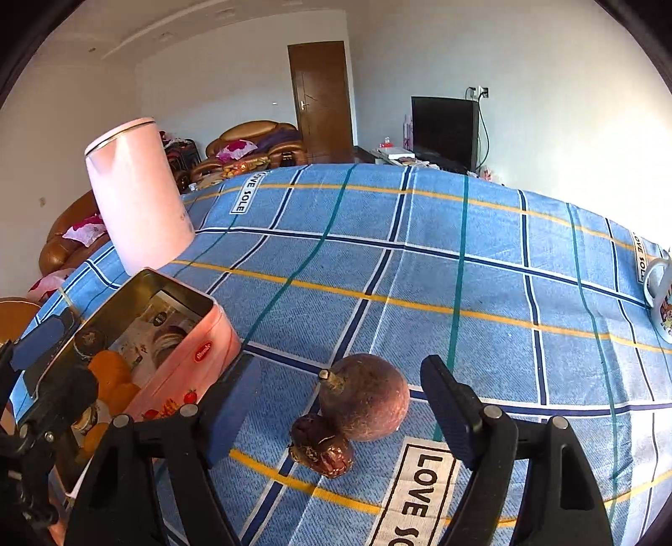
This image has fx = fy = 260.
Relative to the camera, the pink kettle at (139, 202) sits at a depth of 25.3 centimeters.
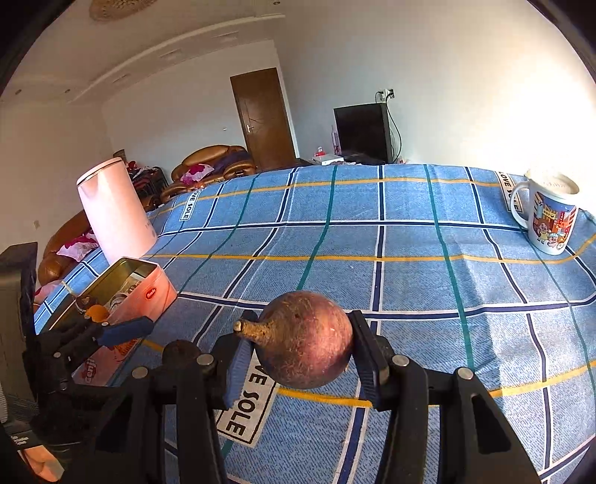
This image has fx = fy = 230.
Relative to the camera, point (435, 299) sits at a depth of 17.9 centimeters.
